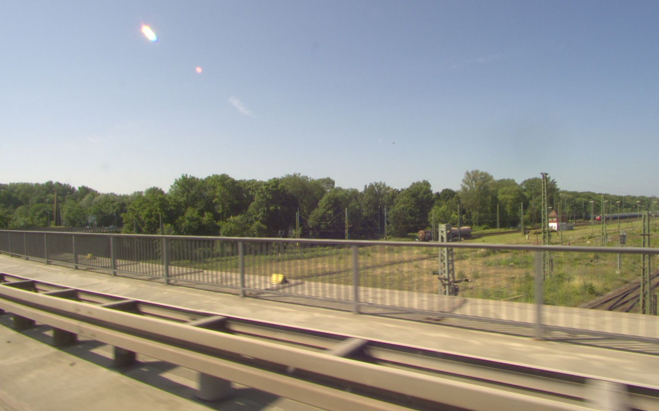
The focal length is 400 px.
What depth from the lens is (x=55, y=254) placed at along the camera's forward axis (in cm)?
1245

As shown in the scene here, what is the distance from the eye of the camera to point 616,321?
33726mm

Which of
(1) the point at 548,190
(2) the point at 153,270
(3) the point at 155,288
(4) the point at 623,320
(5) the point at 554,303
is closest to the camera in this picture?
(3) the point at 155,288

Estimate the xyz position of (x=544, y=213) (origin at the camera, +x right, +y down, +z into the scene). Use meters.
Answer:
(28.46, 1.02, 51.00)

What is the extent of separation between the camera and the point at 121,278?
9.32m

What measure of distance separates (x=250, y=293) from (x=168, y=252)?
7.62 feet

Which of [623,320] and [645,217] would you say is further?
[623,320]

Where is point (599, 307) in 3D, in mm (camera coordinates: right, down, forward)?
(27192, 9927, 38192)

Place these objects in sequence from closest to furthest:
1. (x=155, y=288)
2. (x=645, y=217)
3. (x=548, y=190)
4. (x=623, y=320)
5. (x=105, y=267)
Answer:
(x=155, y=288)
(x=105, y=267)
(x=645, y=217)
(x=623, y=320)
(x=548, y=190)

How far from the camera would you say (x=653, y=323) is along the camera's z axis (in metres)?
28.5

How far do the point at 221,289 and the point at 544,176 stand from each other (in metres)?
53.3

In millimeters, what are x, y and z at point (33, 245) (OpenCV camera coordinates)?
(-10089, 1319, 14045)

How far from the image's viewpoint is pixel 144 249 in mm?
8982

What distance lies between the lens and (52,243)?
41.6ft

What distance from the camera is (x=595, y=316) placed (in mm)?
35733

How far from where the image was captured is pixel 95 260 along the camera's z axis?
1049cm

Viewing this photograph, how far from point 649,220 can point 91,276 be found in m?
36.0

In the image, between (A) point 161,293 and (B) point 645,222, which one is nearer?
(A) point 161,293

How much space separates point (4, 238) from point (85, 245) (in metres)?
9.32

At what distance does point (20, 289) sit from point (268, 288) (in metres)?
3.68

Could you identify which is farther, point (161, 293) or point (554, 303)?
point (554, 303)

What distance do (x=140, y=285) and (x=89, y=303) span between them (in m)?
3.95

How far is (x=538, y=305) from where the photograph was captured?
37932 mm
